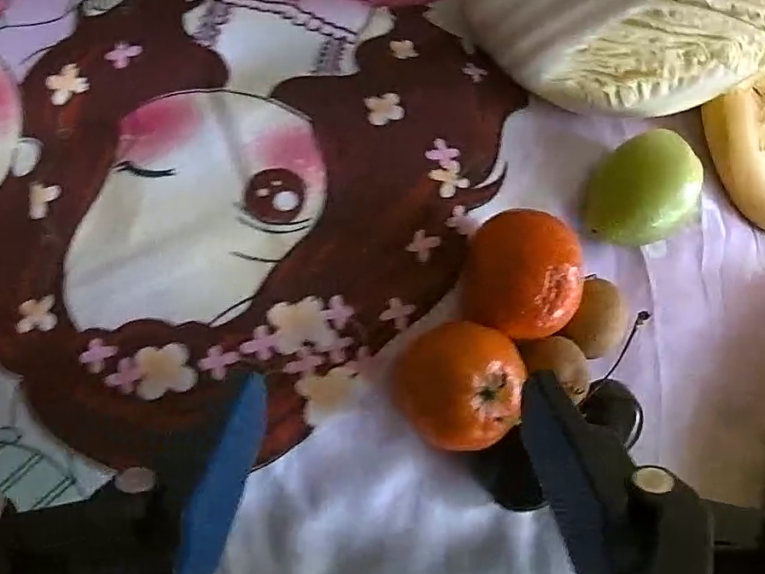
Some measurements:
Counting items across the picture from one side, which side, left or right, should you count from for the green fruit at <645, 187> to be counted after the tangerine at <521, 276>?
Left.
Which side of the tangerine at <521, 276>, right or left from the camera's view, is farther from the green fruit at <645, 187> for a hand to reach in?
Left.
